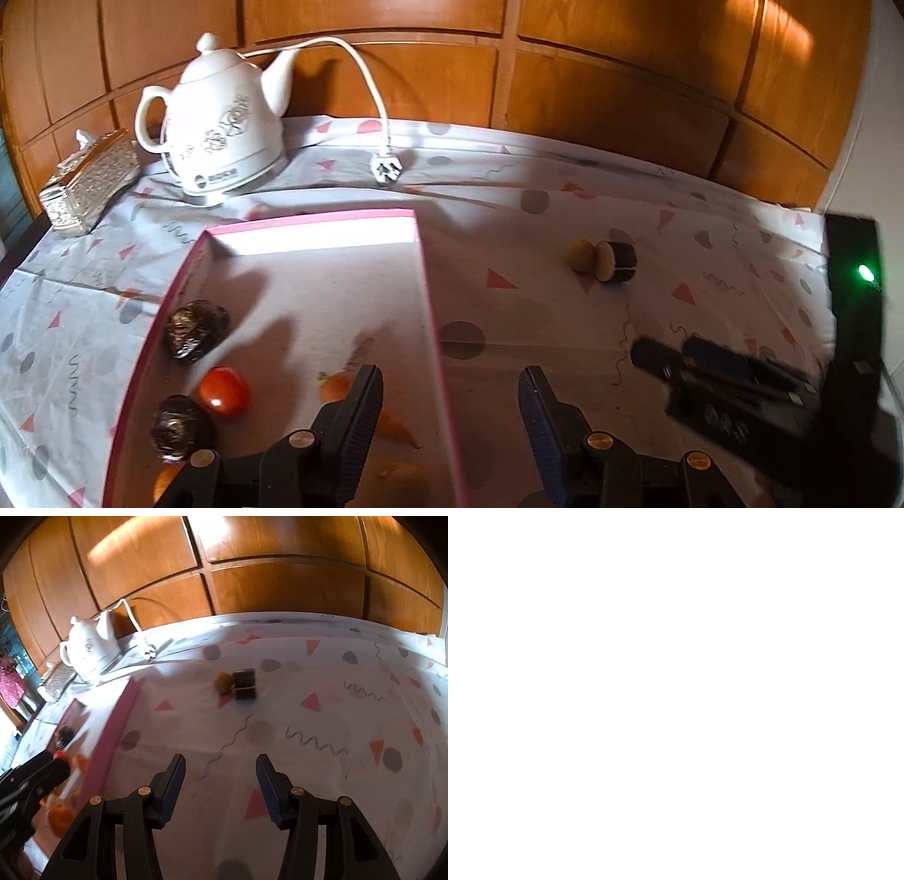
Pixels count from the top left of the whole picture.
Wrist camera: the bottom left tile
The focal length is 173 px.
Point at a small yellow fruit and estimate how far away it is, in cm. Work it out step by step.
Location: (224, 683)
Edge pixels: (220, 695), (225, 671)
Span in the image = √((225 − 220)² + (695 − 671)²) = 25 px
Physical span ≈ 3.1 cm
Distance from the camera = focal length × physical span ÷ span in the image = 173 × 3.1 ÷ 25 = 21.5 cm
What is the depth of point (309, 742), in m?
0.150
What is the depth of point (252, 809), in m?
0.120
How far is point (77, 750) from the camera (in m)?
0.201
